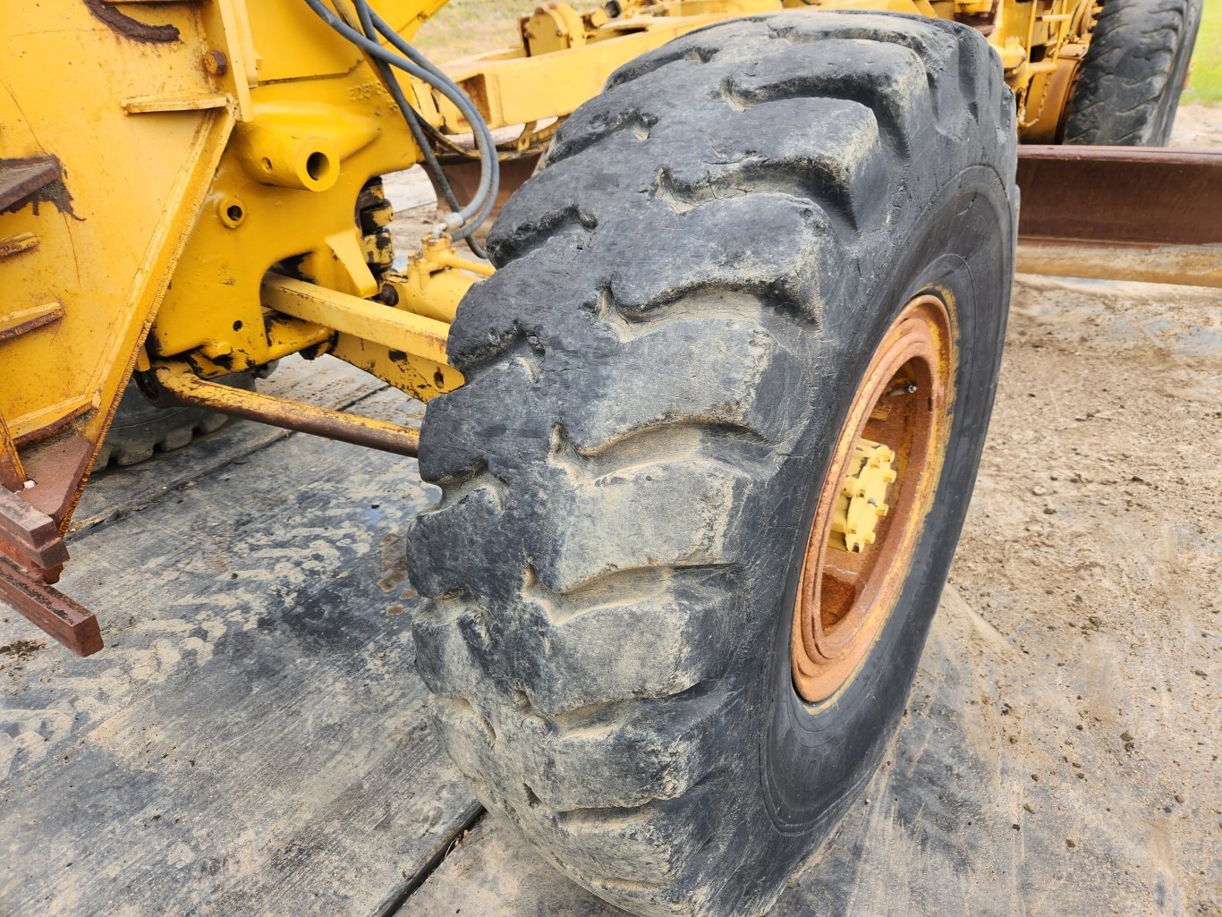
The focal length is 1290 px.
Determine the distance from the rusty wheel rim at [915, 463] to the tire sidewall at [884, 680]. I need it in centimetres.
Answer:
about 38.3 cm
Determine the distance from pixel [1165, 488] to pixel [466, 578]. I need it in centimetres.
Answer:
about 201.1 cm
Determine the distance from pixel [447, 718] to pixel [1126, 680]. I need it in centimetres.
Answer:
about 136.5 cm
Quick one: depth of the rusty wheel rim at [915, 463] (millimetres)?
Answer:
about 2255 mm
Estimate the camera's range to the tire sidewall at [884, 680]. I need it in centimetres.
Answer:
about 215.6 cm
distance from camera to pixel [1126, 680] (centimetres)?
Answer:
about 241.5 cm
